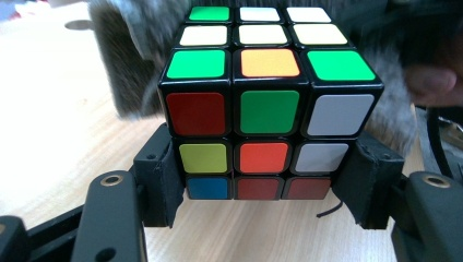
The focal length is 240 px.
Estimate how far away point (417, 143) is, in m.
0.273
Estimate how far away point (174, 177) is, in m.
0.083
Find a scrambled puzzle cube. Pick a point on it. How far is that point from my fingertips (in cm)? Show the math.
Where the fingertips would meet: pixel (251, 146), depth ≈ 11.4 cm
Scrambled puzzle cube: pixel (264, 104), depth ≈ 6.8 cm
Ahead = object depth - fingertip depth = 6.8 - 11.4 = -4.6 cm
Right of the fingertips ≈ 0.0 cm
Down from the fingertips ≈ -1.5 cm
Distance = √(ahead² + right² + down²) = √((-4.6)² + 0.0² + (-1.5)²) = 4.8 cm
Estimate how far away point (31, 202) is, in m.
0.171
